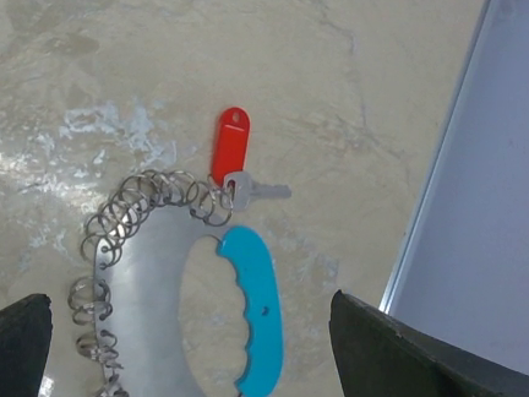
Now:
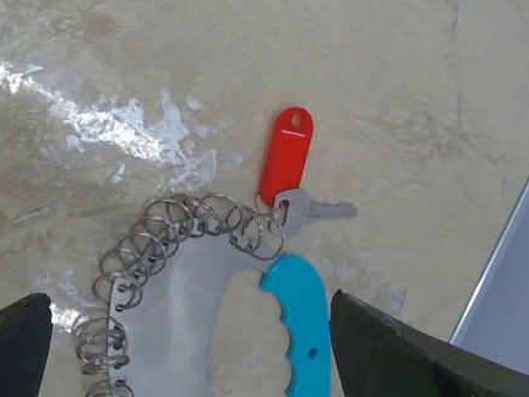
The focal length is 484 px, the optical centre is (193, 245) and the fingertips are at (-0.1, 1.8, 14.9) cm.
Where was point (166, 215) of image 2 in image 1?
[138, 190]
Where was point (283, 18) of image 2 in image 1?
[220, 43]
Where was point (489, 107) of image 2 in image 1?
[387, 113]
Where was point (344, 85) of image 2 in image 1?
[271, 93]
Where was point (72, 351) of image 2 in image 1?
[65, 301]
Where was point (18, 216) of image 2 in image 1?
[21, 188]
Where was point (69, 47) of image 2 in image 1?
[60, 60]
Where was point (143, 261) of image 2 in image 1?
[121, 227]
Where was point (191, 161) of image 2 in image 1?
[156, 148]
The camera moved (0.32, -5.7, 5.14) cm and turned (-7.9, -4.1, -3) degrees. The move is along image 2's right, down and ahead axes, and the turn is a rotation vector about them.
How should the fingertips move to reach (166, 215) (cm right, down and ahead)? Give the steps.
In image 1: (138, 190)
Lens distortion: small
Without the rotation = (138, 190) rotated by (7.9, 4.1, 3) degrees = (177, 119)
Disparity in y = 119 - 215 = -96 px
Pixels from centre = 119 - 245 = -126 px
Depth = (focal length * move down - pixels from centre * move ahead) / disparity = (484 * (-5.7) - (-126) * 5.14) / (-96) = (-2758.8 - (-647.64)) / (-96) = -2111.16 / (-96) = 22.0 cm
Right of the camera = (x - centre x) * depth / focal length = (166 - 193) * 22.0 / 484 = -1.2 cm
Down from the camera = (y - centre y) * depth / focal length = (215 - 245) * 22.0 / 484 = -1.4 cm
Offset = (right, down, depth) - fingertips = (-1.2, -1.4, 22.0) - (-0.1, 1.8, 14.9) = (-1.1, -3.2, 7.1) cm
Between the fingers? no
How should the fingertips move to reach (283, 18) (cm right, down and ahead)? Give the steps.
In image 1: (220, 43)
Lens distortion: small
Without the rotation = (220, 43) rotated by (7.9, 4.1, 3) degrees = (271, -40)
Disparity in y = -40 - 18 = -58 px
Pixels from centre = -40 - 245 = -285 px
Depth = (focal length * move down - pixels from centre * move ahead) / disparity = (484 * (-5.7) - (-285) * 5.14) / (-58) = (-2758.8 - (-1464.9)) / (-58) = -1293.9 / (-58) = 22.3 cm
Right of the camera = (x - centre x) * depth / focal length = (283 - 193) * 22.3 / 484 = 4.1 cm
Down from the camera = (y - centre y) * depth / focal length = (18 - 245) * 22.3 / 484 = -10.5 cm
Offset = (right, down, depth) - fingertips = (4.1, -10.5, 22.3) - (-0.1, 1.8, 14.9) = (4.2, -12.3, 7.4) cm
Between the fingers? no
